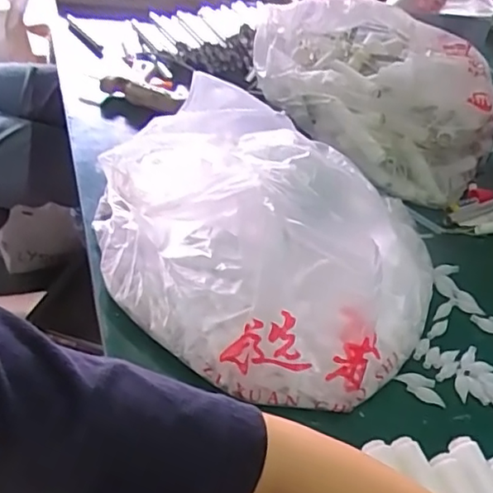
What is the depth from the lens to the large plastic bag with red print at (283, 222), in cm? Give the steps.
Edge pixels: (107, 151), (395, 376)
True size across the view ≈ 31.5 cm
Apparent size = sqrt((395 - 107)^2 + (376 - 151)^2) = 365 px
Focal length ≈ 600 px
Distance = focal length * true size / apparent size = 600 * 31.5 / 365 = 51.8 cm
